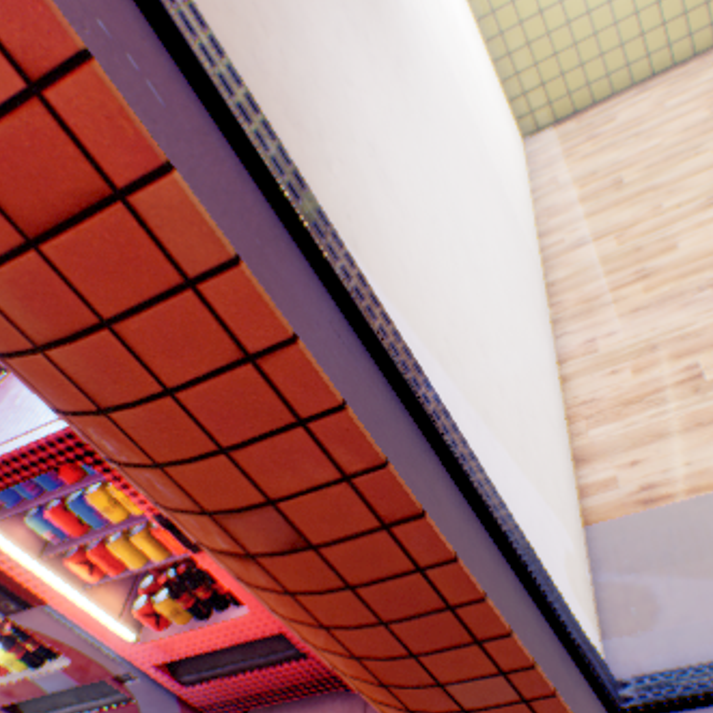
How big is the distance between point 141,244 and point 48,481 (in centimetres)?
202

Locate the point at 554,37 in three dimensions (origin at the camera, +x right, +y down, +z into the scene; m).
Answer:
(2.24, -3.50, 7.89)

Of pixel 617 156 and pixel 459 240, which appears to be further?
pixel 617 156

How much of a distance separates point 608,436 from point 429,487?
103 inches

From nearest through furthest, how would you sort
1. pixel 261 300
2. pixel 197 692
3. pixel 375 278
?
1. pixel 261 300
2. pixel 375 278
3. pixel 197 692

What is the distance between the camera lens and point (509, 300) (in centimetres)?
397

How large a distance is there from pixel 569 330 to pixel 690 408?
4.47 feet

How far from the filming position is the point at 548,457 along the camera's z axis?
3.42 m

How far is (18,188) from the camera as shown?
4.39 feet

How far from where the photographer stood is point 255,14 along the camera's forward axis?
1.96m

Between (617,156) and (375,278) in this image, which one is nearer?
(375,278)

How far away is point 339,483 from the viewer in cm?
167

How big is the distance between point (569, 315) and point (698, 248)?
106cm

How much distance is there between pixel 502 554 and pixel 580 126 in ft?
23.1

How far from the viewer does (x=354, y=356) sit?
168cm

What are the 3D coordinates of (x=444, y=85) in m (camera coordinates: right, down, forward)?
(0.58, -1.67, 4.50)

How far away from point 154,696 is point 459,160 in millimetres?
3457

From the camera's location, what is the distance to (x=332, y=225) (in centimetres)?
190

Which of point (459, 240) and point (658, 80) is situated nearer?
point (459, 240)

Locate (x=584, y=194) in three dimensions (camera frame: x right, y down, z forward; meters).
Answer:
(2.22, -1.53, 6.64)

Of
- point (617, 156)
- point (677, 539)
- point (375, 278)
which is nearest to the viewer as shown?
point (375, 278)

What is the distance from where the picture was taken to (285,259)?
155 centimetres

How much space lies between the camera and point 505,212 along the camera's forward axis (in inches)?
199
